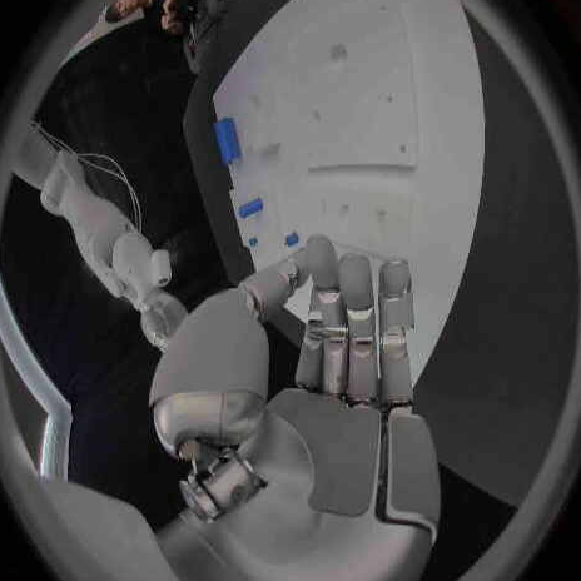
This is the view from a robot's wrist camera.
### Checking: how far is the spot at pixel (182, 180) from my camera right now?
0.525 meters, roughly.

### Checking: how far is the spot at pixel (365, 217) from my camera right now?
0.141 meters, roughly.

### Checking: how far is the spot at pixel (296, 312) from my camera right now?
0.354 meters, roughly.

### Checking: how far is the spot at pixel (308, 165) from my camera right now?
0.161 meters, roughly.

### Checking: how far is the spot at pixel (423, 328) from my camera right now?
0.140 meters, roughly.

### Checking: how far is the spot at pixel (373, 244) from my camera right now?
0.146 meters, roughly.

